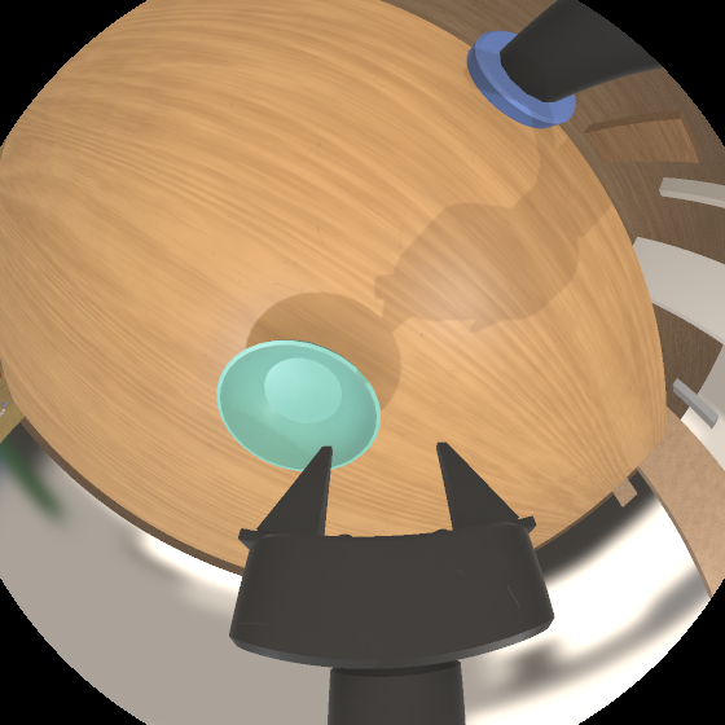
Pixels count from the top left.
depth of the bowl seen at (298, 404) (cm) = 21.6
the spot at pixel (395, 240) distance to camera (cm) = 15.9
measured depth of the spot at pixel (347, 77) (cm) = 9.9
measured distance the spot at pixel (457, 159) to the bowl seen at (298, 404) (cm) = 22.4
greater camera distance (the spot at pixel (518, 254), the spot at pixel (361, 171)) = spot at pixel (518, 254)
the spot at pixel (532, 294) distance from viewpoint (cm) = 17.6
the spot at pixel (360, 505) observed depth (cm) = 30.2
the spot at pixel (457, 159) distance from viewpoint (cm) = 13.0
